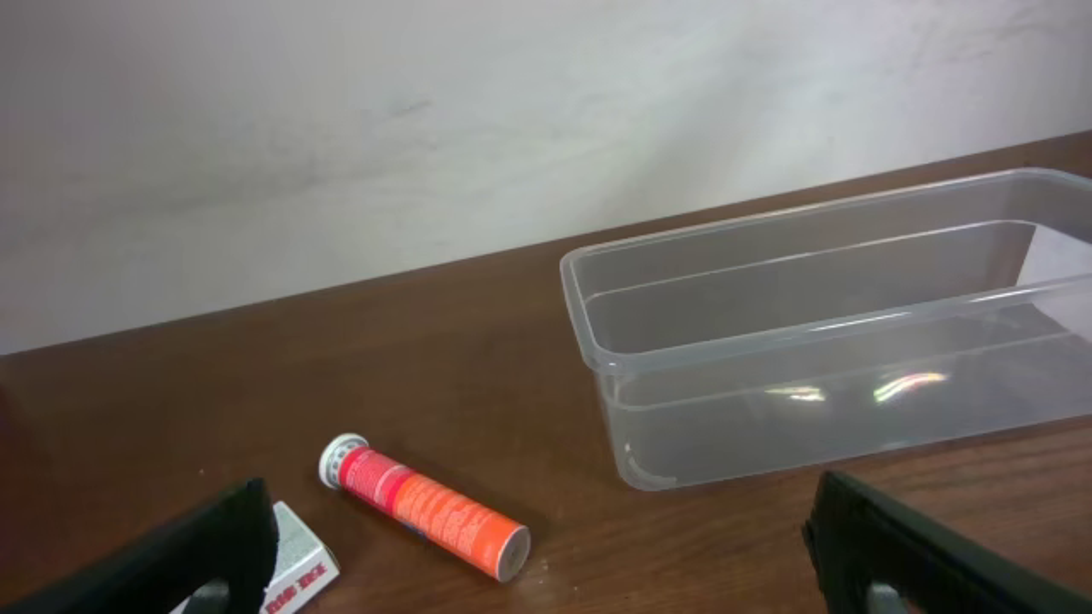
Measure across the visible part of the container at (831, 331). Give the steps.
True size ~ 14.8 cm
Edges: (822, 205), (866, 452)
Apparent size = sqrt((866 - 822)**2 + (452 - 205)**2) = 251 px
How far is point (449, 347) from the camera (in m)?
0.469
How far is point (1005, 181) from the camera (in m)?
0.341
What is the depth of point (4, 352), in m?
0.604
